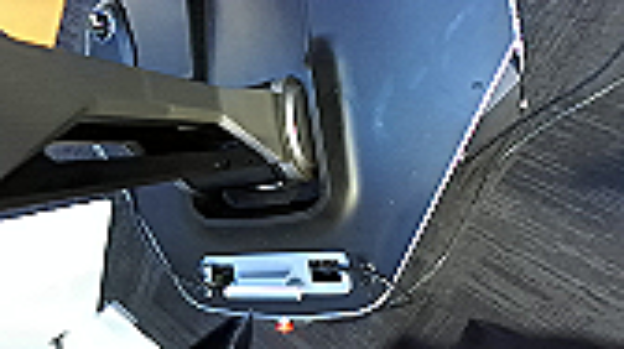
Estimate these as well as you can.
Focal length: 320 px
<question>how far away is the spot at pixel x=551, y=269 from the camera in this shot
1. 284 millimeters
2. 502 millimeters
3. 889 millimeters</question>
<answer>2.</answer>
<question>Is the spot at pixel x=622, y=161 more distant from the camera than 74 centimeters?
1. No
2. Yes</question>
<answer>1.</answer>
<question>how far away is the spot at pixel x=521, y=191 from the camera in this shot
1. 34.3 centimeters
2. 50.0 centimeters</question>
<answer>2.</answer>
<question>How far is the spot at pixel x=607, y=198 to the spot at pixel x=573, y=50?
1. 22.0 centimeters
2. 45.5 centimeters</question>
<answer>1.</answer>
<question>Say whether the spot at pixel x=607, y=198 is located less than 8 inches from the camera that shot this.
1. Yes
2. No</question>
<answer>2.</answer>
